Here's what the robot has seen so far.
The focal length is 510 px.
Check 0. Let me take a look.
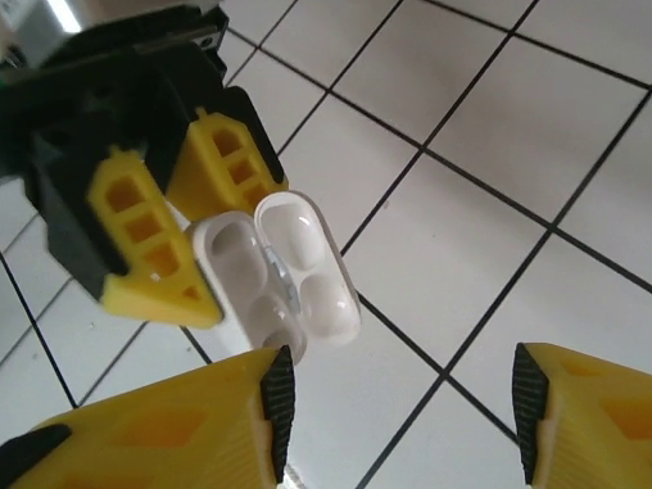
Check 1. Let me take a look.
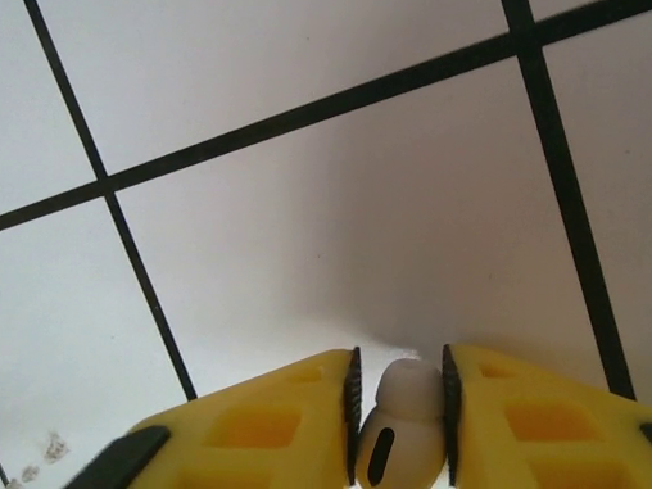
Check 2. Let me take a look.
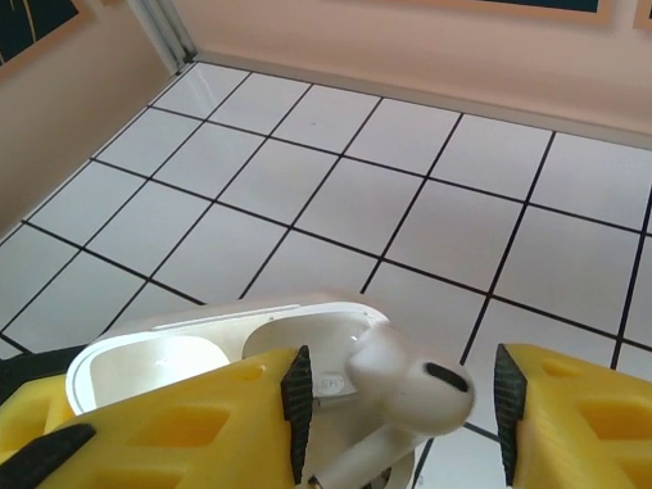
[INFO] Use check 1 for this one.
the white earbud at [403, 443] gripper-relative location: 0.0 in right / 0.3 in down / 0.4 in back.
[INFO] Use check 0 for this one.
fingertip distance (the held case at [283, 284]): 3.7 in.
